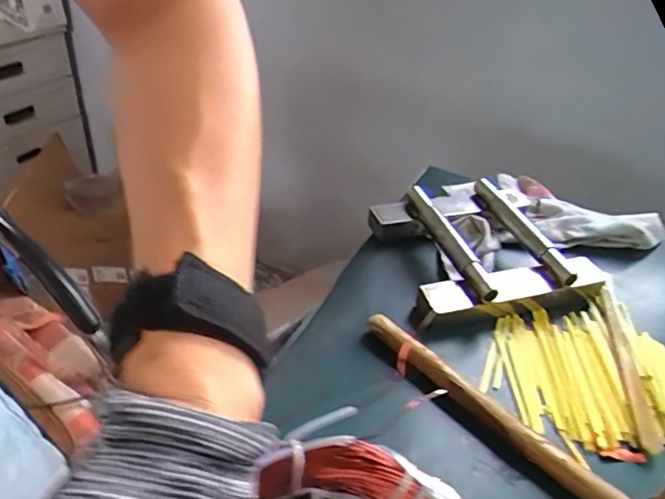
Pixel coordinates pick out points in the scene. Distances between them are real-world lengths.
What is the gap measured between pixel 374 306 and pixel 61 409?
0.38 meters

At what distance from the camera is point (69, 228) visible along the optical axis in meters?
1.40

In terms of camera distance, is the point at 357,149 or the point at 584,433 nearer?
the point at 584,433

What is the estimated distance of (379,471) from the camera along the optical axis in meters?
0.21

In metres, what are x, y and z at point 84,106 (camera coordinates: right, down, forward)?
(-0.729, -0.421, 1.585)

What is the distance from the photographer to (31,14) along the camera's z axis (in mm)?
1350

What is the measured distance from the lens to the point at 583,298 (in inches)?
22.82

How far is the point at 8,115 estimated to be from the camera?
1.45 metres

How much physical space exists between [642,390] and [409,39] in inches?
21.38

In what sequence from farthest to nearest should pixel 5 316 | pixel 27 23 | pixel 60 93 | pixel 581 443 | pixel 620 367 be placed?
pixel 60 93 > pixel 27 23 > pixel 5 316 > pixel 620 367 > pixel 581 443

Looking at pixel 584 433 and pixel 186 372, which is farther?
pixel 584 433

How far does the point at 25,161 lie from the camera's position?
146.2cm

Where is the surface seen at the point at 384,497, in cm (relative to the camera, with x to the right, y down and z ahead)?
(2.1, 9.8, 21.3)

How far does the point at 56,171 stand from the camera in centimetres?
149.8

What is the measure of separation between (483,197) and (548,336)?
200 mm

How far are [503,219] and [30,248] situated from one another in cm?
57.5

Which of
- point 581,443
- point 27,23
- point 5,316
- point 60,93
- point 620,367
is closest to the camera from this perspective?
point 581,443

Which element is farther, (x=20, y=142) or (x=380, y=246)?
(x=20, y=142)

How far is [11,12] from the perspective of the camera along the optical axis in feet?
4.43

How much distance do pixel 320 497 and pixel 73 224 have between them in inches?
53.66

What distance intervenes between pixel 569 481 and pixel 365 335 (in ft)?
0.66

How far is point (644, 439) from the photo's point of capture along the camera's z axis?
44.1 cm

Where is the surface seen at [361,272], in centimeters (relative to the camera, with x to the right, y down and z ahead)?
(3.1, 2.5, 58.2)
